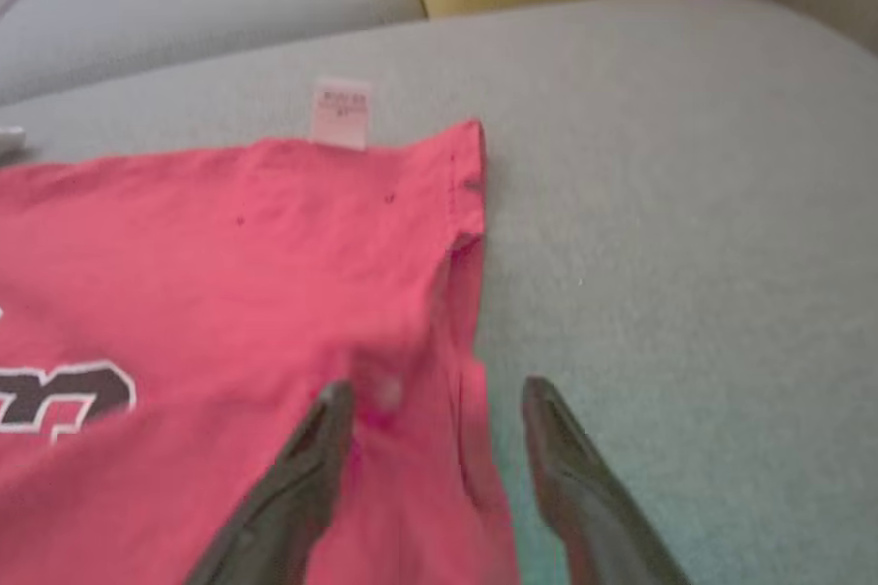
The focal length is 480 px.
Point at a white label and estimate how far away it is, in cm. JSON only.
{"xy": [341, 113], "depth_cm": 21.5}
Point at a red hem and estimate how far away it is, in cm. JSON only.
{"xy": [430, 260], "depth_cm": 18.5}
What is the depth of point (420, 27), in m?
0.348
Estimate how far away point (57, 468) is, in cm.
14.2
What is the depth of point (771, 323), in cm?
17.5
